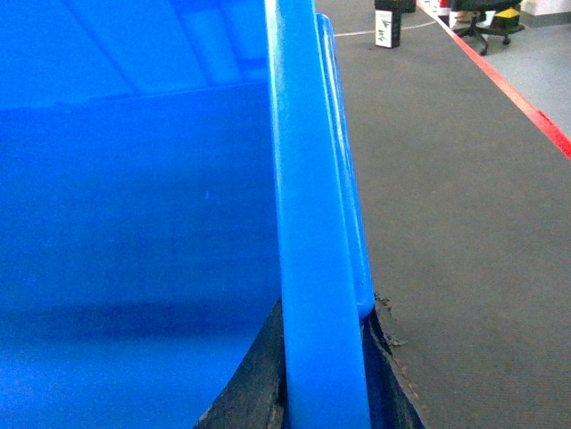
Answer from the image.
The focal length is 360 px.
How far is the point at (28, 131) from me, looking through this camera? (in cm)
About 30.0 cm from the camera.

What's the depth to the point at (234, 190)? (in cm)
Approximately 26.6 cm.

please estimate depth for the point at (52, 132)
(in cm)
Estimated at 29.9 cm.

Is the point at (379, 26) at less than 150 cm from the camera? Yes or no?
yes

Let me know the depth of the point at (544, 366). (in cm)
Close to 32.5 cm.

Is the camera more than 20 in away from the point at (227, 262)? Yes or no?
no

